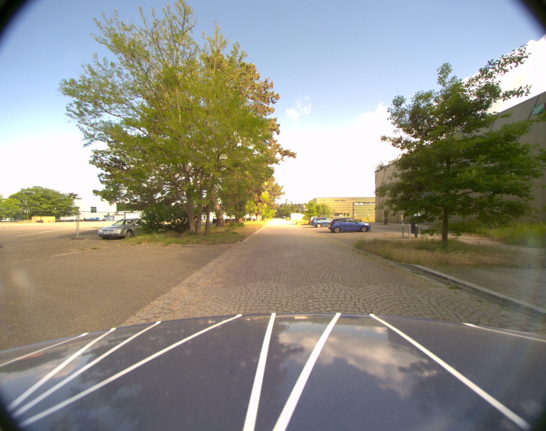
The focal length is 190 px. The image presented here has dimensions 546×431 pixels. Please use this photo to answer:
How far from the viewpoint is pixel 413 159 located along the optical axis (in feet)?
24.1

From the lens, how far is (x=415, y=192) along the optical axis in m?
8.38

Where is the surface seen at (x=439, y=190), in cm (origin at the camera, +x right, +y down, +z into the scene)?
(576, -94, 668)

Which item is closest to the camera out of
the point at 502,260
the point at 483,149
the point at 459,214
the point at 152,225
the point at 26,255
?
the point at 502,260

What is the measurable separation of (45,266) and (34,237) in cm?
1502

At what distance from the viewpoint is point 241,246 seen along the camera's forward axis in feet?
37.8

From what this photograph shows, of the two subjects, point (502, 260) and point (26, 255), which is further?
point (26, 255)

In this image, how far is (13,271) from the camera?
20.0 feet

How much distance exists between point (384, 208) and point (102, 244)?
51.6 feet

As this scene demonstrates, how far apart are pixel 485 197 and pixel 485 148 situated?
6.61ft

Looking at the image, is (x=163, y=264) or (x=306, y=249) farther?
(x=306, y=249)

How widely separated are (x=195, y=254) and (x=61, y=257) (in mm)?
5759

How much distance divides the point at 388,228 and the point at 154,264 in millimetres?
23509

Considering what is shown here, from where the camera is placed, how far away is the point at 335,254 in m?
8.56

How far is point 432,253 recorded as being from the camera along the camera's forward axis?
7.86 meters

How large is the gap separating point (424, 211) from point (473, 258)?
3155mm

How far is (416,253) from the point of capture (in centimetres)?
825

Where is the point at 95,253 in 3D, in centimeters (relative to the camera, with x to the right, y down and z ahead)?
(-855, 173, 918)

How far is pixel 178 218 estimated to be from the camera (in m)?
12.9

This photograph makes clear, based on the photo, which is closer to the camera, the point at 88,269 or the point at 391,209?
the point at 88,269

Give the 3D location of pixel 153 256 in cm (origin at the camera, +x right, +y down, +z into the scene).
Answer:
(-525, 169, 833)

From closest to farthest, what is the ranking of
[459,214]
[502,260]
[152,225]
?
[502,260] < [459,214] < [152,225]

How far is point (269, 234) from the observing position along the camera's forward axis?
17.7m
